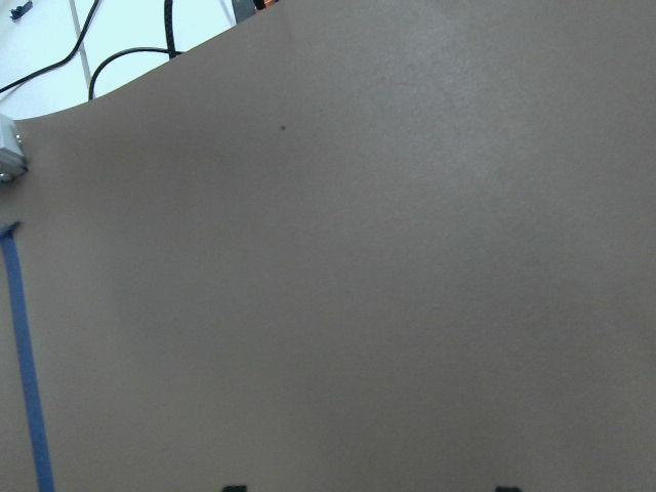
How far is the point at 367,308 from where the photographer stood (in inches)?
8.94

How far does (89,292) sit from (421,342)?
187mm

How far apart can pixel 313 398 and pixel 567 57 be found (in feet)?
0.676

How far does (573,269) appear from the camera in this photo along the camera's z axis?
210mm

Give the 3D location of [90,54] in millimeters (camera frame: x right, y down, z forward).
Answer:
(-227, -181, 451)

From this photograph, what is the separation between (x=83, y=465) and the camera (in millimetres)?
245

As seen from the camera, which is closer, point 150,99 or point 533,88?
point 533,88

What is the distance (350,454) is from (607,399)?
11.1cm

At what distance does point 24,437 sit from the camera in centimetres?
25.7

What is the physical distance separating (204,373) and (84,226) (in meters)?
0.119

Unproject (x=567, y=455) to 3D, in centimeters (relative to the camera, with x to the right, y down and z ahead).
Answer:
(9.7, 8.6, 19.2)

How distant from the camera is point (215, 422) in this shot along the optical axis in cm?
23.2

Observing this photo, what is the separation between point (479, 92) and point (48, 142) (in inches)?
10.29

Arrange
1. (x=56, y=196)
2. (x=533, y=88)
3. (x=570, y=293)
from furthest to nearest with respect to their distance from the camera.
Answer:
(x=56, y=196) → (x=533, y=88) → (x=570, y=293)

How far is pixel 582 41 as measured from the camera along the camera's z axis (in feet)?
0.762

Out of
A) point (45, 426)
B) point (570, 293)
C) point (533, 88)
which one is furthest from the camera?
point (45, 426)

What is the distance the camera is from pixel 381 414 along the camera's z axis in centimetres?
21.4

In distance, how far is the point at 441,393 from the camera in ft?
0.686

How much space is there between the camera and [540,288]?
0.211m

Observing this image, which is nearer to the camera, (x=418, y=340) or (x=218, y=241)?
(x=418, y=340)

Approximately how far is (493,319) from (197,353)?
146 mm

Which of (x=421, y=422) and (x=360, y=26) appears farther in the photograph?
(x=360, y=26)

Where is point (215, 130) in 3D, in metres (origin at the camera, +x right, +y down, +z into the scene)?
(-0.066, -0.066, 0.274)
